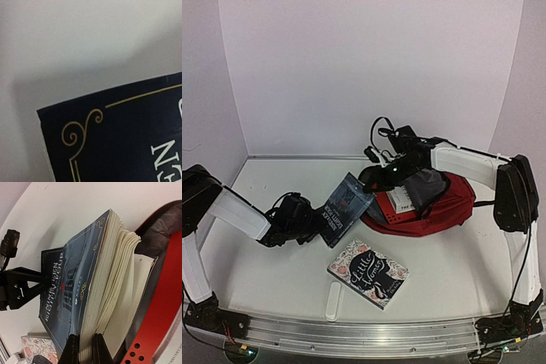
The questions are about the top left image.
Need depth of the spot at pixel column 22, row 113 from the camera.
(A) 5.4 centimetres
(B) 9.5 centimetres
B

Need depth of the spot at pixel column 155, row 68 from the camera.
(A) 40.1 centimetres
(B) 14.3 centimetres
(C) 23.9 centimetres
B

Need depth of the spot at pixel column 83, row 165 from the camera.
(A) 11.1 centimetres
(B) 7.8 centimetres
B

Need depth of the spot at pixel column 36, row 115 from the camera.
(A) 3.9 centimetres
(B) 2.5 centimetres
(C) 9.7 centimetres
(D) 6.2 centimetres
C

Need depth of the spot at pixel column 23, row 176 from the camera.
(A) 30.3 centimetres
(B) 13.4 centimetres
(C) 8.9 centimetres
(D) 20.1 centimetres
C

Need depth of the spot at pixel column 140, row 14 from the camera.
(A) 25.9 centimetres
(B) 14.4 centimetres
B

